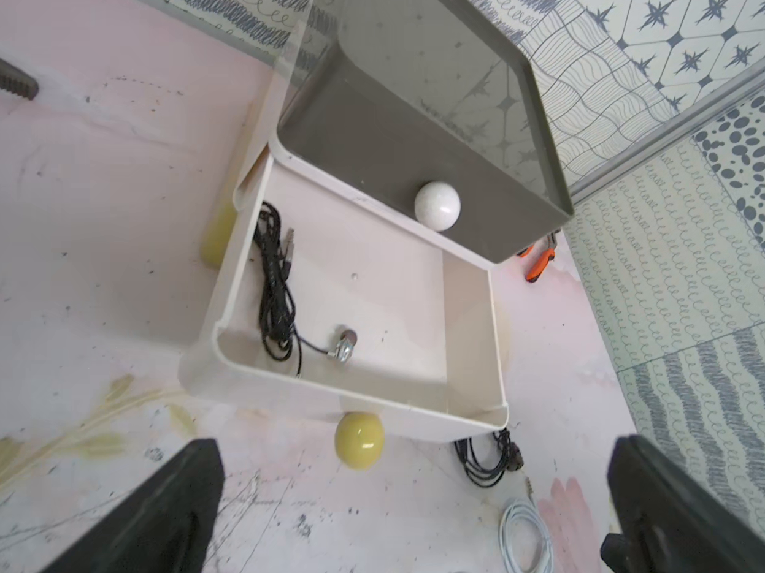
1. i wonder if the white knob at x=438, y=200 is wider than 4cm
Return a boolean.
False
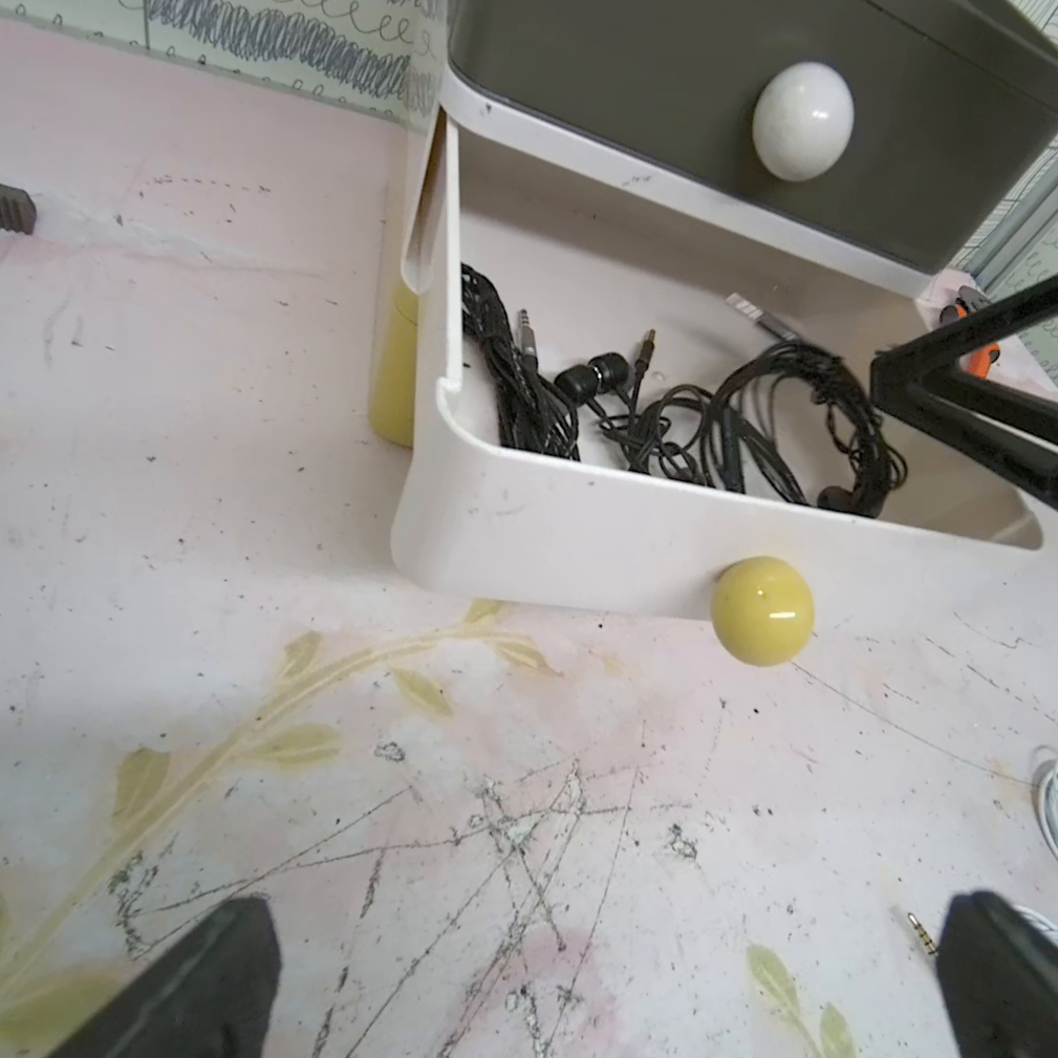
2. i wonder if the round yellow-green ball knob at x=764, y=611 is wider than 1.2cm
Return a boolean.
True
